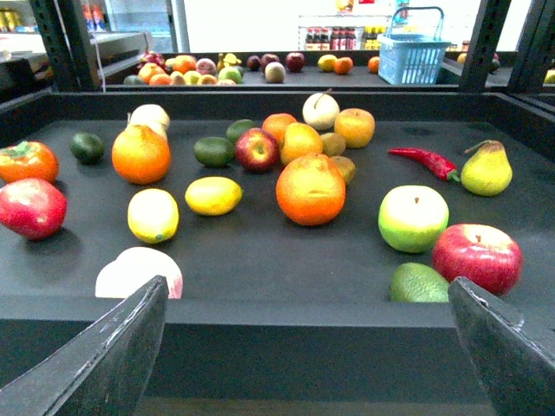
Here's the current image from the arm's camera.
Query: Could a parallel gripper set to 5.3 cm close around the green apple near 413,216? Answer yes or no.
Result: No
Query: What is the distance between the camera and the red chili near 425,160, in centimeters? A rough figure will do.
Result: Around 66 cm.
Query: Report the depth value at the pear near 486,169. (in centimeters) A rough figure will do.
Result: Estimated at 55 cm.
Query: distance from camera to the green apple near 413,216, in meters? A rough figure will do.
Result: 0.41 m.
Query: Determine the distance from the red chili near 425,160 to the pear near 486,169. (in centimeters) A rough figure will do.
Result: Around 13 cm, point to point.
